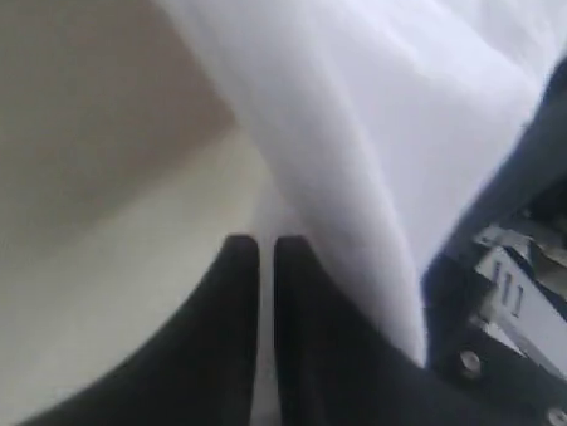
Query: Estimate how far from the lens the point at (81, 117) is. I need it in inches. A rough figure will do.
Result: 5 inches
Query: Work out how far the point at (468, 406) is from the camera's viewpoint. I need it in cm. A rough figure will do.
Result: 7 centimeters
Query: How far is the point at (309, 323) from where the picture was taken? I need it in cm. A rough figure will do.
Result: 9 centimeters
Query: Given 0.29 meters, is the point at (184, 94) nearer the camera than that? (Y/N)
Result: Y
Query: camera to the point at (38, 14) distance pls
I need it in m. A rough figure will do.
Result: 0.10 meters
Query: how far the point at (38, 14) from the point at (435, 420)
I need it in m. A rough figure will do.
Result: 0.09 meters
